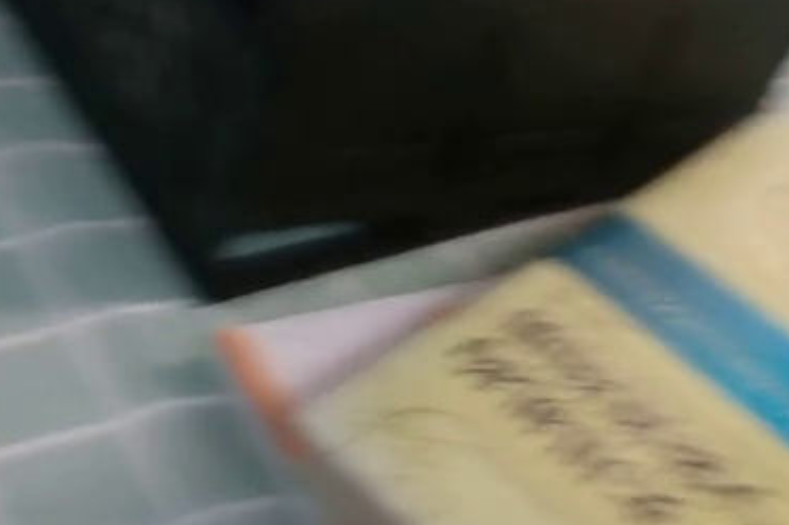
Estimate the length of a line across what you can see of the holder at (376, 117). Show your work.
Physical size ≈ 27.5 cm
Edge pixels: (30, 32), (761, 101)
Size in pixels = sqrt((761 - 30)^2 + (101 - 32)^2) = 734 px
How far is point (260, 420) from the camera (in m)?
0.38
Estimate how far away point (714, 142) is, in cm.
50.2
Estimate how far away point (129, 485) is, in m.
0.36
